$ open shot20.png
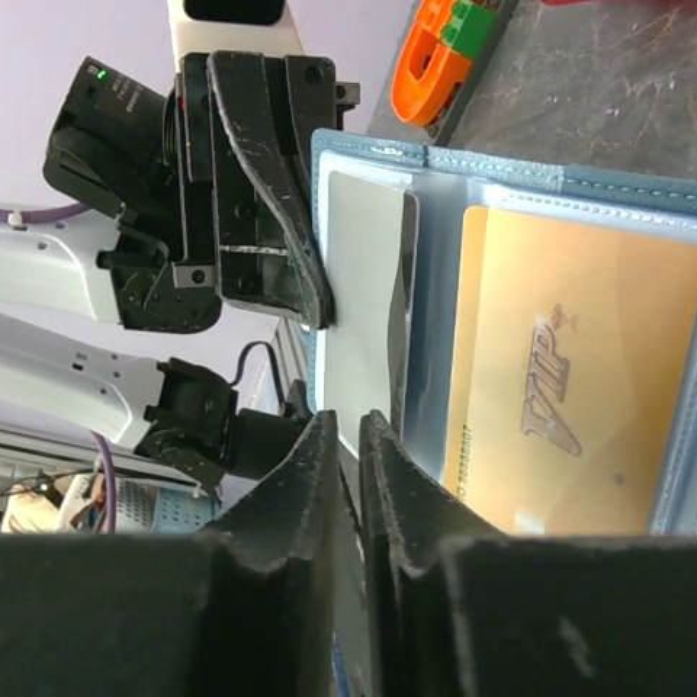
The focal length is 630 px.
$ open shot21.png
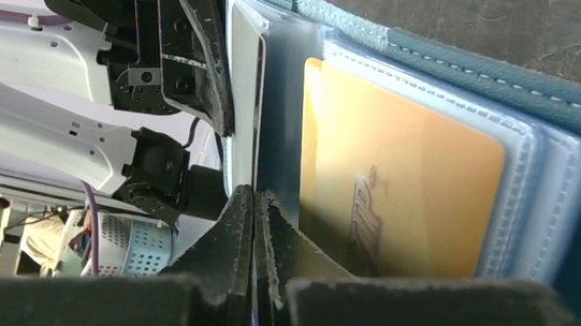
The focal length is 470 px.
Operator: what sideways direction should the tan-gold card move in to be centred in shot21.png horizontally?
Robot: left
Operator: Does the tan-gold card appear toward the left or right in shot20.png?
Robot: right
